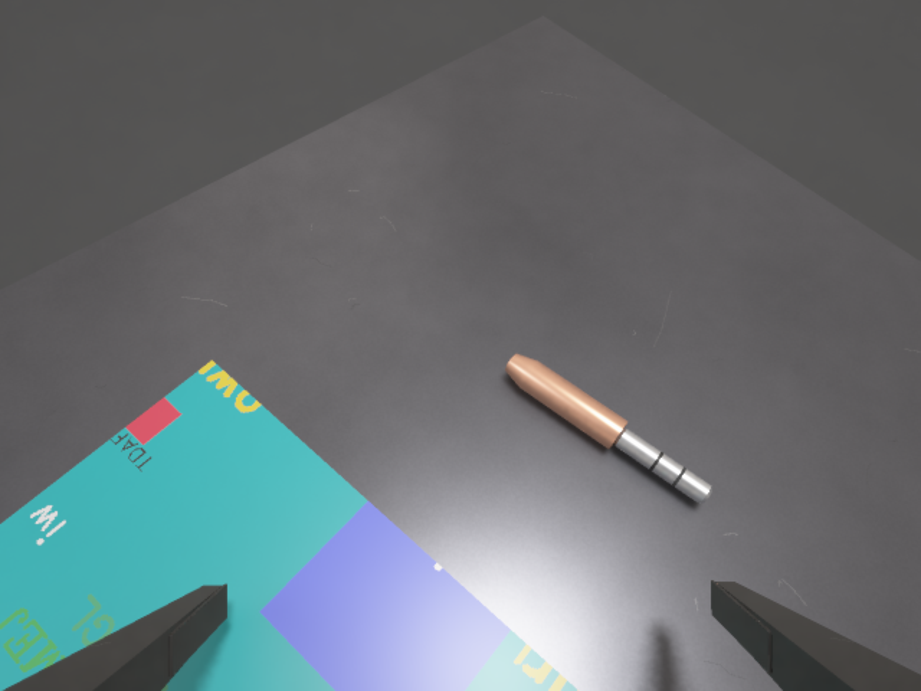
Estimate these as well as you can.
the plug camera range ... 196 mm.
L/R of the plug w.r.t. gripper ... Right.
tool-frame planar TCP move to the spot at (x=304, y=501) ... Left: 43 mm, then up: 17 mm.
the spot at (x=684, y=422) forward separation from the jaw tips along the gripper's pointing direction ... 59 mm.
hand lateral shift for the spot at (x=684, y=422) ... Right: 68 mm.
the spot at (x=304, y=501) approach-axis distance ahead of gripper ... 24 mm.
